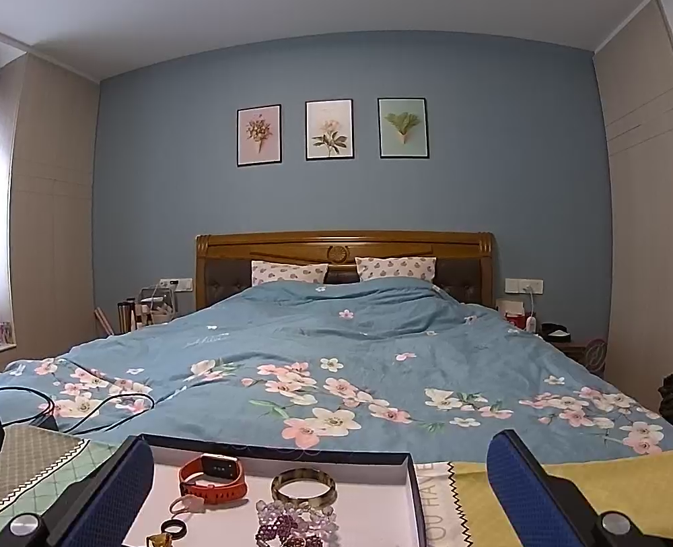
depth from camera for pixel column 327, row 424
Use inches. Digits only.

26.2

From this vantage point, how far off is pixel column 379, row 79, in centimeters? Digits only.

242.2

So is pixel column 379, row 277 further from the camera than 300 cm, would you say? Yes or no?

No.

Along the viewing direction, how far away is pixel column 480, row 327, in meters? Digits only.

1.582

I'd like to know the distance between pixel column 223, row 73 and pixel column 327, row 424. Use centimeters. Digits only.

261.9

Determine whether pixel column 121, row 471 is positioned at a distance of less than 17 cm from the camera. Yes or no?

Yes.

